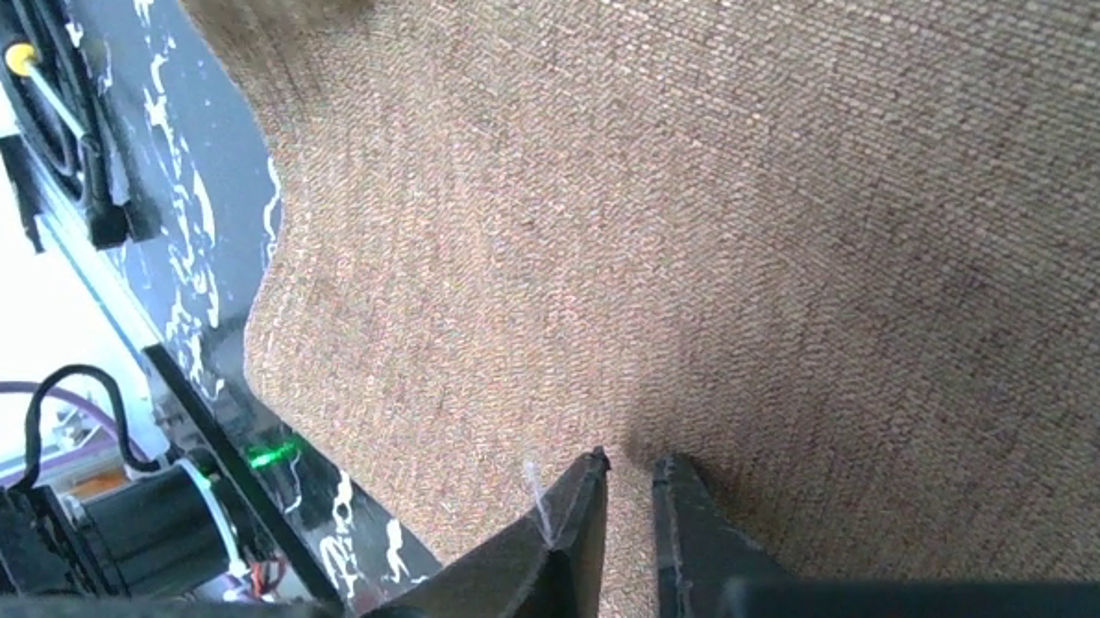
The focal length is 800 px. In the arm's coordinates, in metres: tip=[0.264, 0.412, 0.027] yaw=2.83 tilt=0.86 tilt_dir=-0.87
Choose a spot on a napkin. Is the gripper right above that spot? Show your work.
Napkin: at (917, 200)
Spot straight below the gripper: (641, 460)
Error right in the image: about 0.048 m
Error up in the image: about 0.057 m
Image right, in the arm's axes = (cos(yaw), sin(yaw)) = (cos(2.83), sin(2.83)) = (-0.952, 0.307)
Image up, in the arm's axes = (-sin(yaw), cos(yaw)) = (-0.307, -0.952)
Move = error right * image right + error up * image up = 0.048 * (-0.952, 0.307) + 0.057 * (-0.307, -0.952) = (-0.063, -0.040) m
Target = tip + move = (0.264, 0.412) + (-0.063, -0.040) = (0.201, 0.372) m
Distance to move = sqrt((-0.063)^2 + (-0.040)^2) = 0.075 m
Lined up (within 0.02 m)? 0.075 >= 0.02, so no
